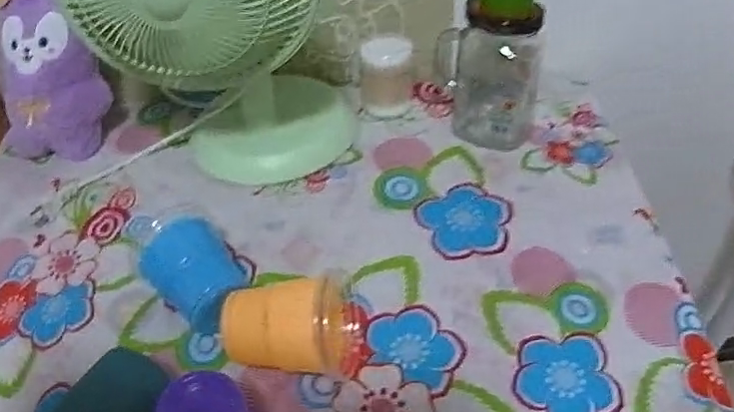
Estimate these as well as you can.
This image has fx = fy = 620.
<question>Which side should I shove the blue cup at column 187, row 260 from, left or right, so it slides out of the frame across the closer side edge?
A) right B) left</question>
<answer>A) right</answer>
<question>From the camera's view, is the claim 'the blue cup at column 187, row 260 is not right of the orange cup at column 303, row 323' mistaken?
A) yes B) no</question>
<answer>B) no</answer>
